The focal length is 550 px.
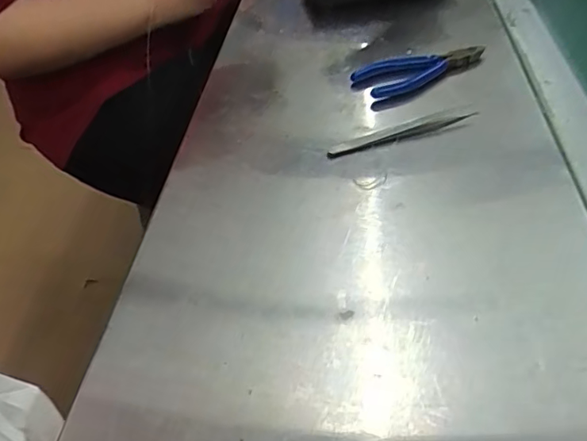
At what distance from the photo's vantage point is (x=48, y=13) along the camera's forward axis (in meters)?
0.671

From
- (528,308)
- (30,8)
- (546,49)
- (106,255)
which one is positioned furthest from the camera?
(106,255)

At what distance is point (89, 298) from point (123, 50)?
0.803 metres

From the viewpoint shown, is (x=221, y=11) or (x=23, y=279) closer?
(x=221, y=11)

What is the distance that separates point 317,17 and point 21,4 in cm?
35.3

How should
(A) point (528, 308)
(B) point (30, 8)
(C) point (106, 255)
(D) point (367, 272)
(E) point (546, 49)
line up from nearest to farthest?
(D) point (367, 272) → (E) point (546, 49) → (A) point (528, 308) → (B) point (30, 8) → (C) point (106, 255)

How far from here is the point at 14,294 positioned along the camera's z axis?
140.3cm

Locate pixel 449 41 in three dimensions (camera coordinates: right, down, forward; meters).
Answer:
(0.162, -0.185, 0.567)

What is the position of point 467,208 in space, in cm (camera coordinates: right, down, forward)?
(16.1, -1.1, 50.6)

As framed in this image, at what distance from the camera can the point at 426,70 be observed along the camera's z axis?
495 millimetres

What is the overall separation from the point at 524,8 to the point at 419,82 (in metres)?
0.173

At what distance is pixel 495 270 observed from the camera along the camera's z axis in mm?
546

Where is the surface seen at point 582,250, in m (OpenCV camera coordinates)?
(0.266, 0.027, 0.503)

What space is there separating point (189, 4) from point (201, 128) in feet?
1.008

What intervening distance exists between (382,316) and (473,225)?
9.61 inches

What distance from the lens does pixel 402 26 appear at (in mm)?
574

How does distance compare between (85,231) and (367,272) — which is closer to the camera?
(367,272)

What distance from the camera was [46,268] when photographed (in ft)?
4.607

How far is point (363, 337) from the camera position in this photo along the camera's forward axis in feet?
1.002

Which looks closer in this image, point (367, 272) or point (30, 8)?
point (367, 272)

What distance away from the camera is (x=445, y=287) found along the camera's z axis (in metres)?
0.572

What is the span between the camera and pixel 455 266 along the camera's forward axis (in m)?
0.560

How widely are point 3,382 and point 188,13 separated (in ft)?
1.626
